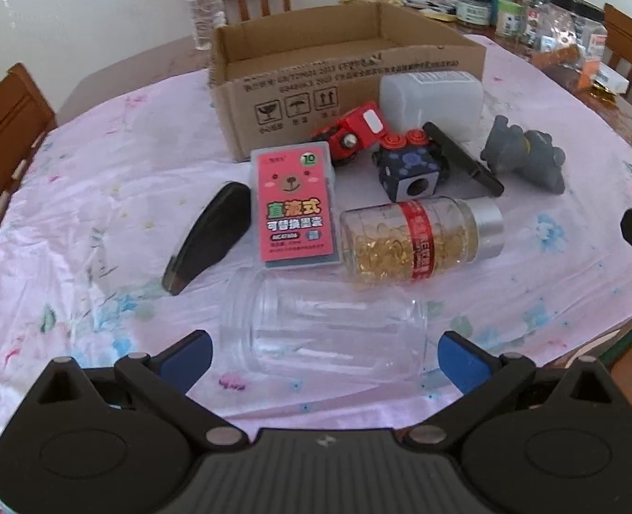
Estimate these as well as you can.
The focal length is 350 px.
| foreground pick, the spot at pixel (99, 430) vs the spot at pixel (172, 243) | the spot at pixel (99, 430) |
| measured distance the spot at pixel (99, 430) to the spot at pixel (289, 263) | 16.3 cm |
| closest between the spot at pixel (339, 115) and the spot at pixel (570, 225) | the spot at pixel (570, 225) |
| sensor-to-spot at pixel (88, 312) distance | 20.5 cm |
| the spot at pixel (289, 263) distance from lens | 21.1 cm |
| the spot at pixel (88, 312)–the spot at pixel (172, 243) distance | 8.2 cm |
